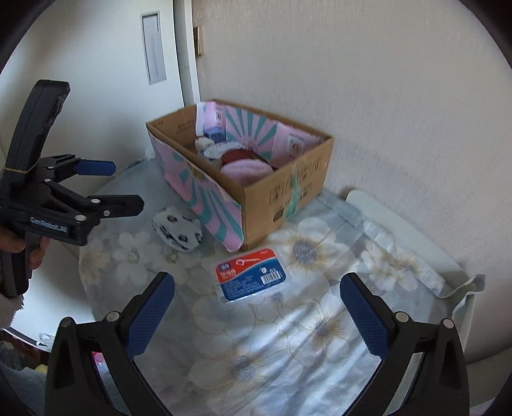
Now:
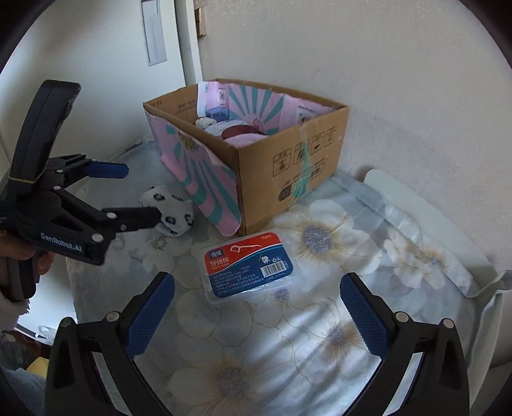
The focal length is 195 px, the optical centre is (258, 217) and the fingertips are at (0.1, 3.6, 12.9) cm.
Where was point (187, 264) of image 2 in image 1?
[198, 275]
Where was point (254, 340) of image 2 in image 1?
[258, 333]
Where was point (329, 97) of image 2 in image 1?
[317, 126]
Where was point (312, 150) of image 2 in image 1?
[301, 179]
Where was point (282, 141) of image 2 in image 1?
[277, 178]
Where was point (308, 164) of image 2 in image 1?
[298, 190]
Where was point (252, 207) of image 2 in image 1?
[253, 228]
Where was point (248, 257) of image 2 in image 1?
[250, 269]
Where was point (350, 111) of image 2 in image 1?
[335, 141]
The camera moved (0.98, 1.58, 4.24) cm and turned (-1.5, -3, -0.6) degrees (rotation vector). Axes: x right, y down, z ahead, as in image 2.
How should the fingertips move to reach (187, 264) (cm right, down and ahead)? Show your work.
Match in image 1: (198, 275)
Lens distortion: small
With the camera's turn undone = (198, 275) rotated by (1.5, 3, 0.6) degrees = (209, 268)
Disparity in x = 209 - 187 = 22 px
Pixels from centre = 209 - 258 = -49 px
Depth = (focal length · move right - pixels from centre · move ahead) / disparity = (195 · 0.98 - (-49) · 4.24) / 22 = (191.1 - (-207.76)) / 22 = 398.86 / 22 = 18.1 cm
Right of the camera ≈ -7.1 cm
Down from the camera ≈ 4.7 cm
Offset = (right, down, depth) - fingertips = (-7.1, 4.7, 18.1) - (0.1, 3.6, 12.9) = (-7.2, 1.1, 5.2) cm
Between the fingers? no
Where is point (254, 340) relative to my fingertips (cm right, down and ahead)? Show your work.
Match in image 1: (258, 333)
Lens distortion: too large to triangulate
Estimated depth ≈ 12.8 cm
Right of the camera ≈ -0.3 cm
Down from the camera ≈ 9.4 cm
Offset = (right, down, depth) - fingertips = (-0.3, 9.4, 12.8) - (0.1, 3.6, 12.9) = (-0.4, 5.8, -0.1) cm
Between the fingers? no
